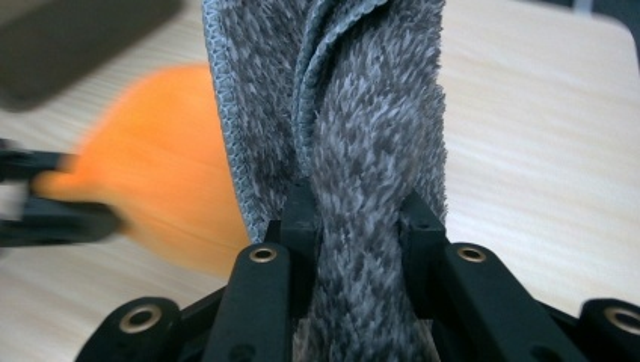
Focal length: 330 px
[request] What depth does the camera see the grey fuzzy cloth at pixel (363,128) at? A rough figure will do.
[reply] It's roughly 8 cm from the lens.
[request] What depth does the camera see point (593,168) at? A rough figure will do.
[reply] It's roughly 25 cm from the lens.
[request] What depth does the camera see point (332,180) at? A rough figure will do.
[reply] It's roughly 8 cm from the lens.
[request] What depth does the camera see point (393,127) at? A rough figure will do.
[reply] It's roughly 8 cm from the lens.
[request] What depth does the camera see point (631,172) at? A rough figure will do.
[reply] It's roughly 25 cm from the lens.
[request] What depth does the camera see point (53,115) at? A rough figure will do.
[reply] It's roughly 27 cm from the lens.
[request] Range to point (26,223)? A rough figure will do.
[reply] About 13 cm from the camera.
